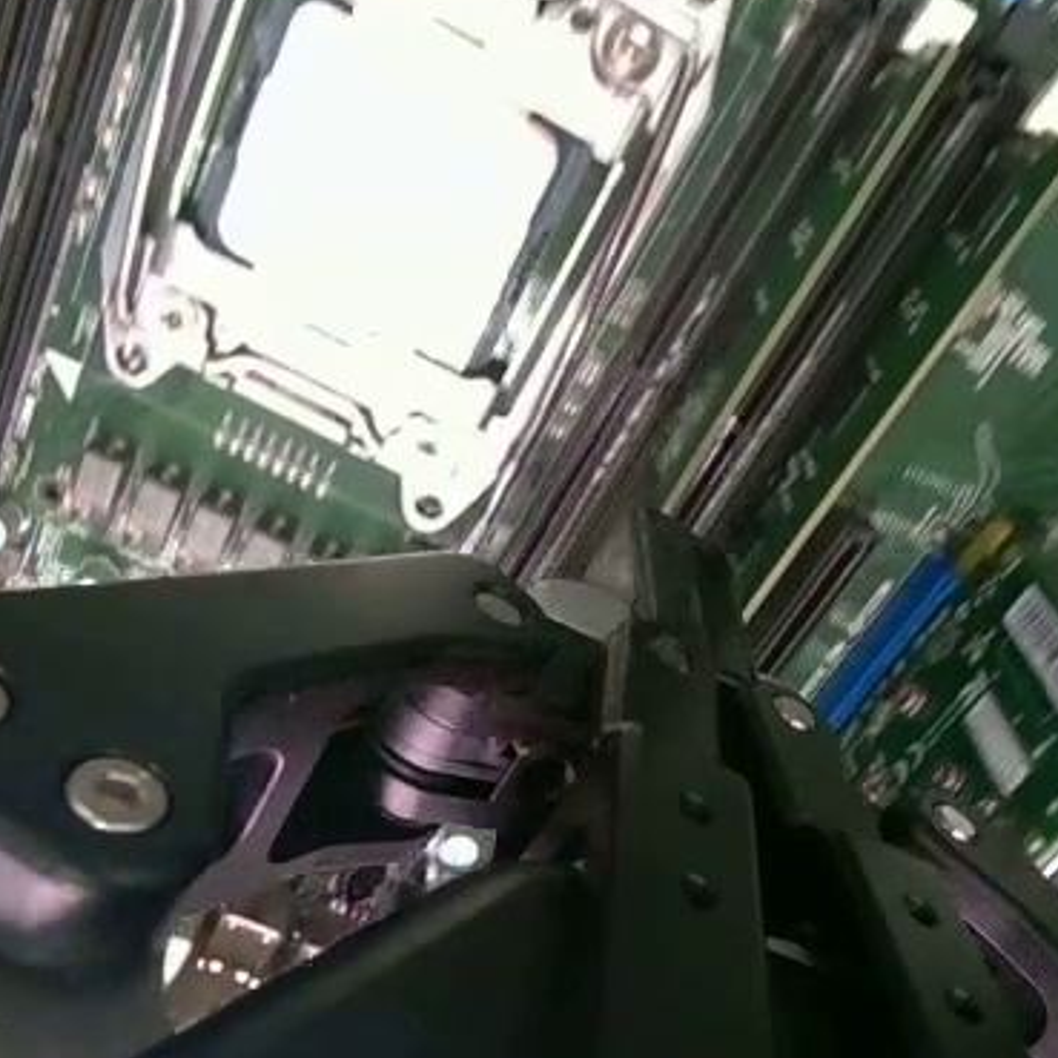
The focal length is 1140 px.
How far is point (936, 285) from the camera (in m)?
0.17
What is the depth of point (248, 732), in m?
0.09
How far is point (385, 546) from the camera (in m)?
0.21
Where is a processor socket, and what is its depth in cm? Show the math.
Pixel: (405, 187)
Edges: (200, 55), (619, 268)
Span in pixels = √((619 - 200)² + (268 - 55)²) = 470 px
Real span ≈ 6.9 cm
Depth = focal length × real span / span in pixels = 1140 × 6.9 / 470 = 16.7 cm
